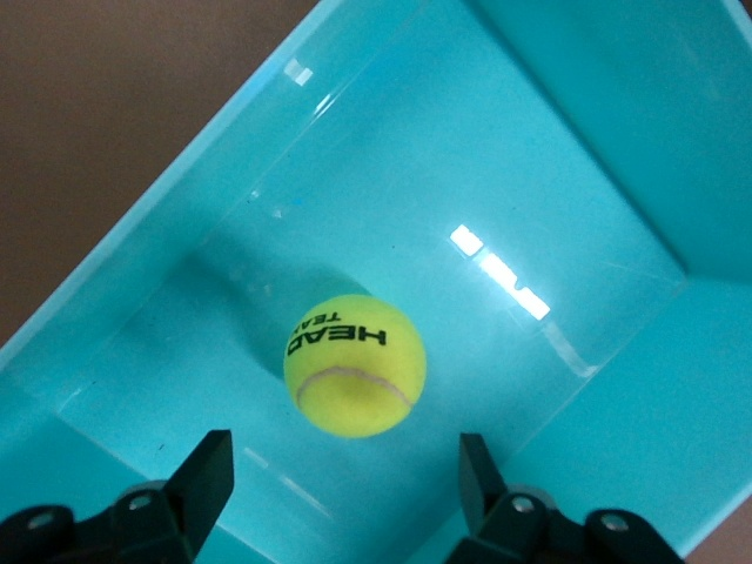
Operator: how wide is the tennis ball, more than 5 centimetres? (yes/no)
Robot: Yes.
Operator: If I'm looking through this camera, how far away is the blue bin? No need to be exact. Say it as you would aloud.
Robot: Twenty-four centimetres.
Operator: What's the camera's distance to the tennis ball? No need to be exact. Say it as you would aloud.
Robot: Eighteen centimetres.
